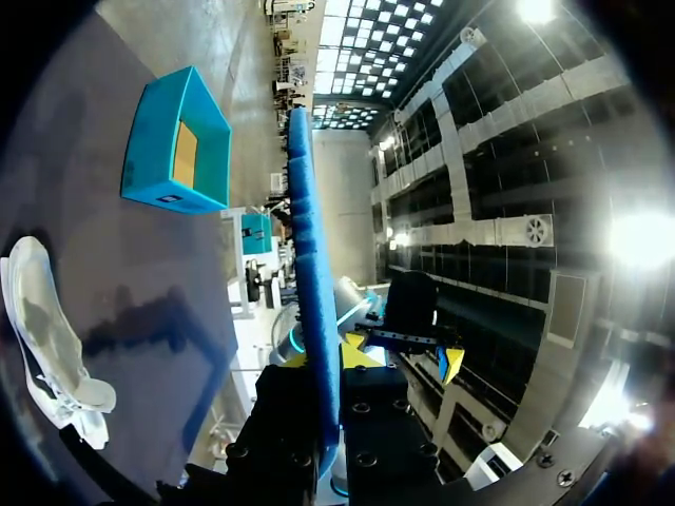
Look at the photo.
Need the closer of the surface at (x=405, y=229) and the surface at (x=201, y=200) to the camera. -> the surface at (x=201, y=200)
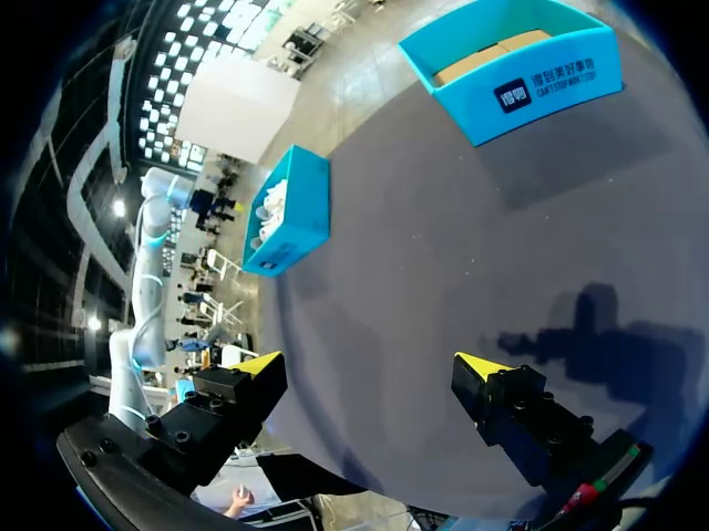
Need the closer of the surface at (x=284, y=281) and the surface at (x=346, y=239) to the camera. -> the surface at (x=346, y=239)
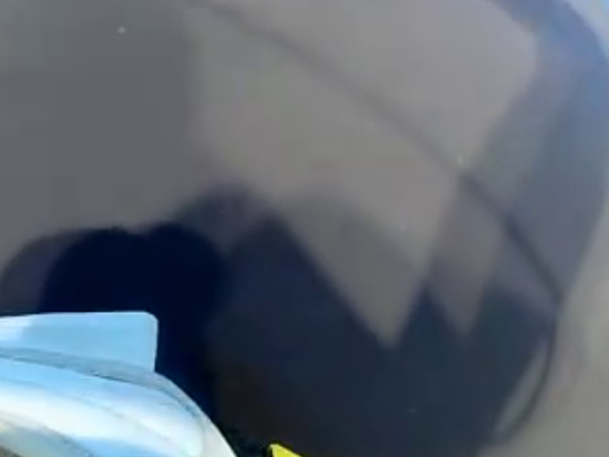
Need the closer of the surface at (x=302, y=451) and the surface at (x=236, y=65) to the camera. -> the surface at (x=302, y=451)
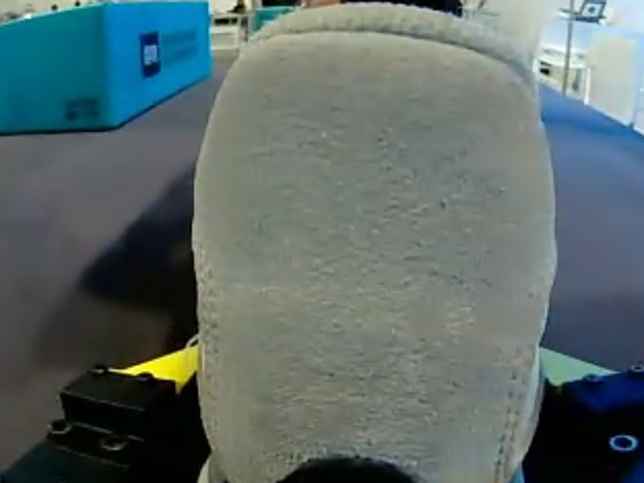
Need the closer of the surface at (x=504, y=106) and the surface at (x=157, y=195) to the camera. -> the surface at (x=504, y=106)
